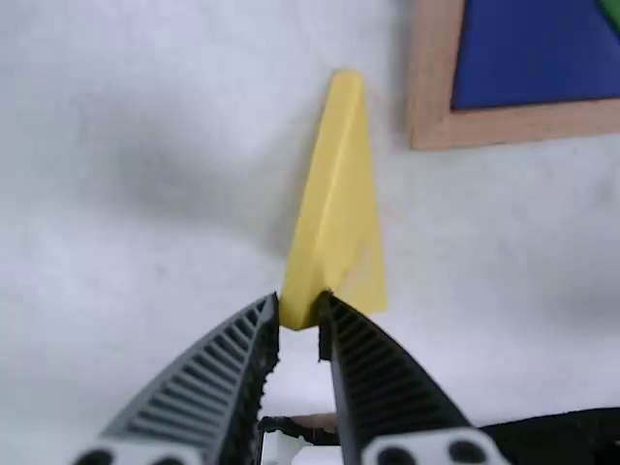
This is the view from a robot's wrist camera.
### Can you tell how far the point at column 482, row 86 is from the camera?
Close to 4.2 in.

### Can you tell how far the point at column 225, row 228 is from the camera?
Close to 5.8 in.

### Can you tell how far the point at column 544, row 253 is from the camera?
Close to 6.1 in.

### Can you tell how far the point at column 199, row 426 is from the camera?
Close to 3.2 in.

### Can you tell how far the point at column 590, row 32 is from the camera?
Close to 3.9 in.

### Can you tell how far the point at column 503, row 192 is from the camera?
Close to 5.4 in.

